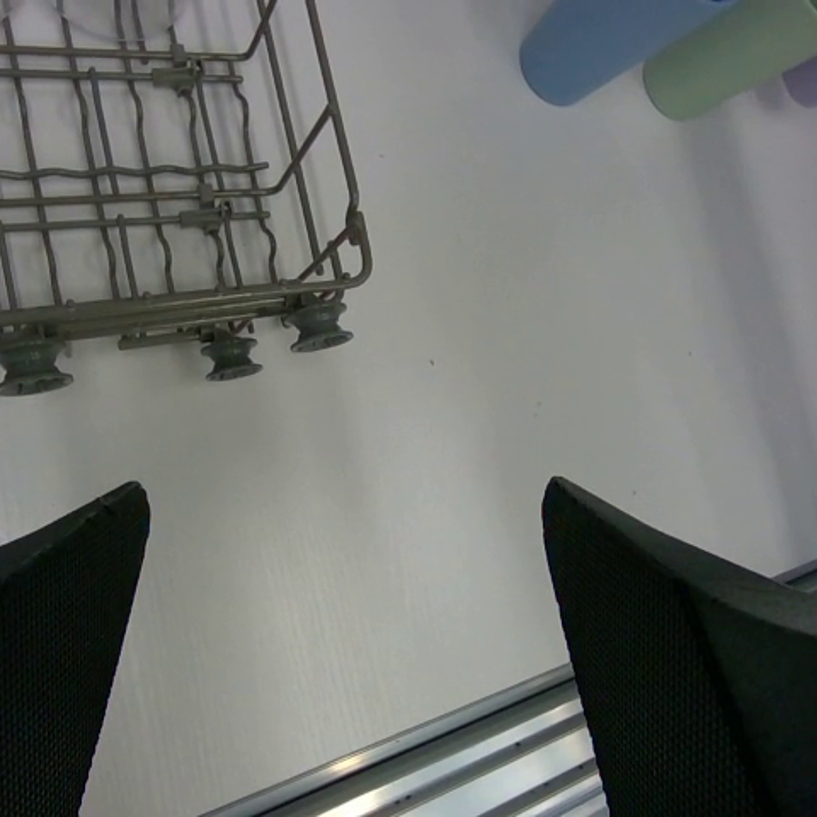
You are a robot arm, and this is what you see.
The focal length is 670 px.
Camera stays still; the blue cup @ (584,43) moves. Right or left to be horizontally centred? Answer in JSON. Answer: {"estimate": "left"}
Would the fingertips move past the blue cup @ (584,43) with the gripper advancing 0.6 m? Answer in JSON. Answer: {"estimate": true}
